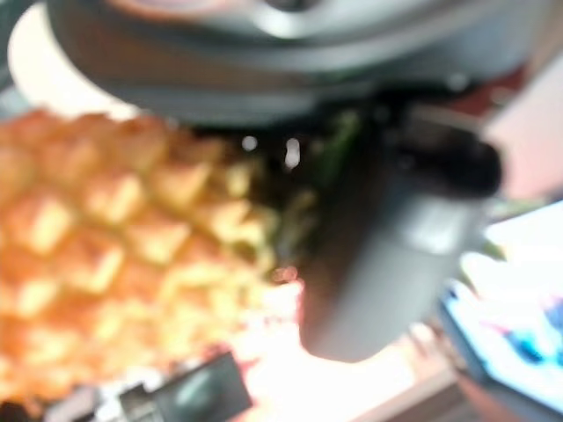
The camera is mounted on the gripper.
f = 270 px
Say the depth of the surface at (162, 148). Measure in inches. 2.9 in.
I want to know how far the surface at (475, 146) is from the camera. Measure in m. 0.054 m.
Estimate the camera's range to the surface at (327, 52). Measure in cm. 4.9 cm.
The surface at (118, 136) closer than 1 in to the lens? Nope.
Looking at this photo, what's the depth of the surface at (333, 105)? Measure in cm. 5.9 cm.
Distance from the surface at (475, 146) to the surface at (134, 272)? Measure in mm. 88 mm.
